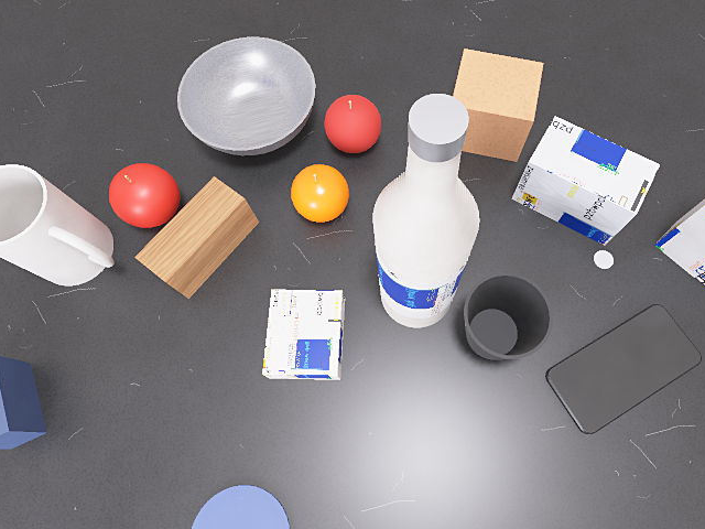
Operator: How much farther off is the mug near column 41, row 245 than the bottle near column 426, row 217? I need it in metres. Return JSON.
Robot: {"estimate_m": 0.17}
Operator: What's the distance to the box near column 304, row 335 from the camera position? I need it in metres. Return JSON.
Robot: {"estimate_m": 0.49}
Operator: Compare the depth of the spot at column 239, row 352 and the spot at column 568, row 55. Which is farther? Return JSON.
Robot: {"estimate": "spot at column 568, row 55"}
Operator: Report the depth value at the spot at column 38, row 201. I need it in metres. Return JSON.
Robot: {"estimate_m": 0.54}
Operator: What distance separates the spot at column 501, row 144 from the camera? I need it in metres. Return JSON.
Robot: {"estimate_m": 0.55}
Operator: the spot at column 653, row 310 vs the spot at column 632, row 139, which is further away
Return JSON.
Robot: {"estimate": "spot at column 632, row 139"}
